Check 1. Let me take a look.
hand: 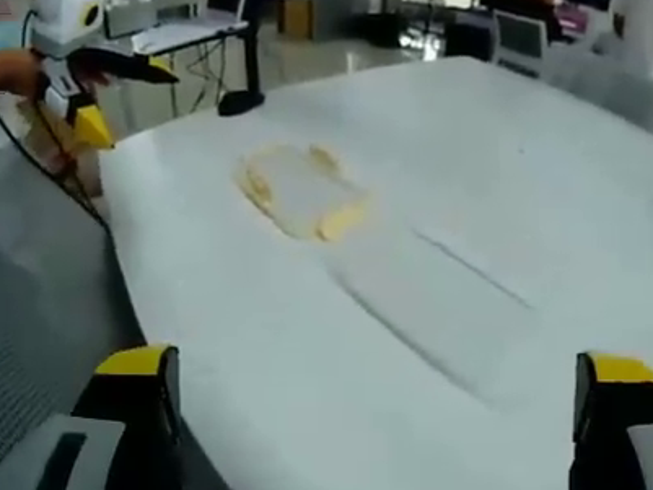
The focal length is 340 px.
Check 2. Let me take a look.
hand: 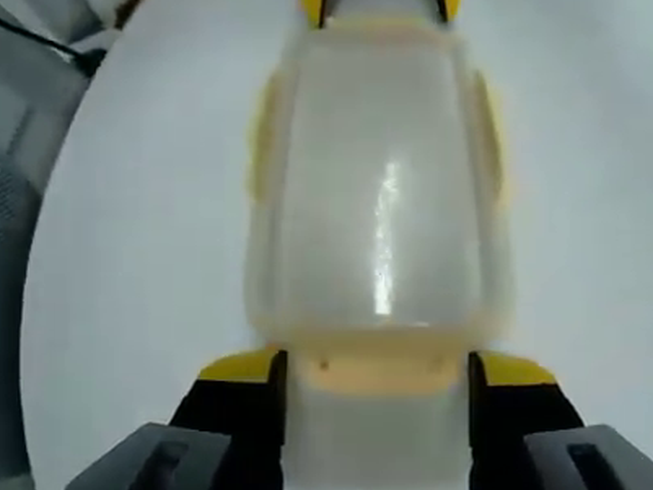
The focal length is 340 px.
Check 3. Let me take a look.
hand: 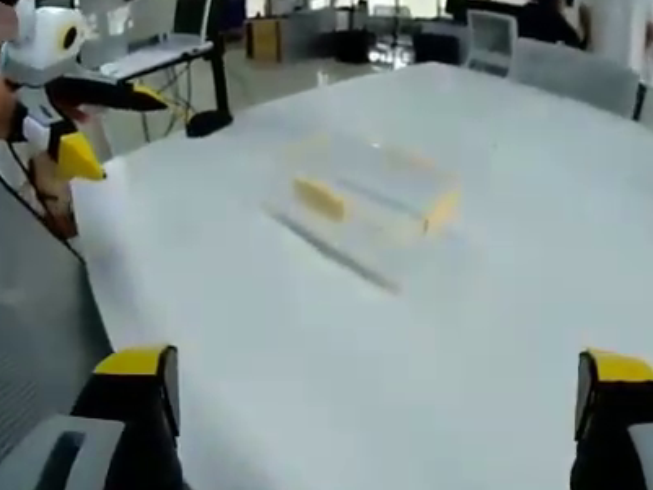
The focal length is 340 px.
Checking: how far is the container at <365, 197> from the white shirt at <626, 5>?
253.7 centimetres

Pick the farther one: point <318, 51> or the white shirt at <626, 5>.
point <318, 51>

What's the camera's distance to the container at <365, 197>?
40.6 centimetres

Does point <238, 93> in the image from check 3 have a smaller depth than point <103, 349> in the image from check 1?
no

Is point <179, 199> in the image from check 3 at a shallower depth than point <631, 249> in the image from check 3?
no

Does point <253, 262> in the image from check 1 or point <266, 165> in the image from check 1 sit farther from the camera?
point <266, 165> in the image from check 1

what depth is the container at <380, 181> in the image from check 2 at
15.2 centimetres

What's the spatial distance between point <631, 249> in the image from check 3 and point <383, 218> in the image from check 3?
30.7 centimetres

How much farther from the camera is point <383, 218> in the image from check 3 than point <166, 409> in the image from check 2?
23.4 centimetres

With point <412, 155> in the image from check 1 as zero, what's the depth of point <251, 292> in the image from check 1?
-17.1 centimetres

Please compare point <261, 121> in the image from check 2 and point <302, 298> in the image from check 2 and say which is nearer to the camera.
point <302, 298> in the image from check 2

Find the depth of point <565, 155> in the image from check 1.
49.3 centimetres

